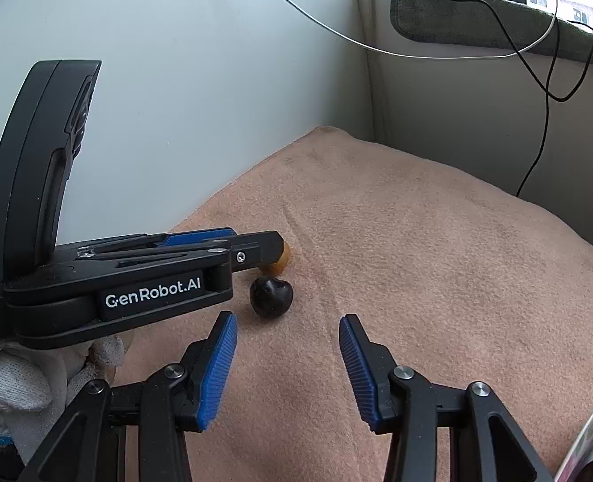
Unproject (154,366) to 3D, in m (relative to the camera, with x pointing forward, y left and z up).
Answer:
(0.153, 0.096, -0.085)

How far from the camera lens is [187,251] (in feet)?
0.326

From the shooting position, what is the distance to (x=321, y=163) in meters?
0.273

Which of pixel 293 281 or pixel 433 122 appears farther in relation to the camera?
pixel 433 122

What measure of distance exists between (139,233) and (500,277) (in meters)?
0.288

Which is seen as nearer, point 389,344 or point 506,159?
point 389,344

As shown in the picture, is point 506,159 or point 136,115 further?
point 506,159

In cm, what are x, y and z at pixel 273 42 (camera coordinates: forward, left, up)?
(22.6, 2.1, 20.5)

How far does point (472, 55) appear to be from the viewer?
227 mm

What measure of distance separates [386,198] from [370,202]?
1.5cm

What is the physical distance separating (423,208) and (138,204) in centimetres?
23.8

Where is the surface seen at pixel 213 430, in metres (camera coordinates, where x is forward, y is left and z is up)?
(0.122, 0.046, -0.107)

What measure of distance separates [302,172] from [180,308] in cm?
21.0

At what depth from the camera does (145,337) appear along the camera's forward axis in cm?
16.9

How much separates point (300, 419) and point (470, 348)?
104mm

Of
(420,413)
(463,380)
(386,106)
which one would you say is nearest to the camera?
(420,413)

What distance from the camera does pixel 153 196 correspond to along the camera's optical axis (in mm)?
211

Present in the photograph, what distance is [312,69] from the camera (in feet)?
0.925

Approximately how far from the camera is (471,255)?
167mm

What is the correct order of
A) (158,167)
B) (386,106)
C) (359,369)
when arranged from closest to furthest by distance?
(359,369) < (158,167) < (386,106)

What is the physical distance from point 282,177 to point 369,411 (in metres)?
0.233

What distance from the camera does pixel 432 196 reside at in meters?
0.213

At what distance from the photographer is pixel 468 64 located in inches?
9.42
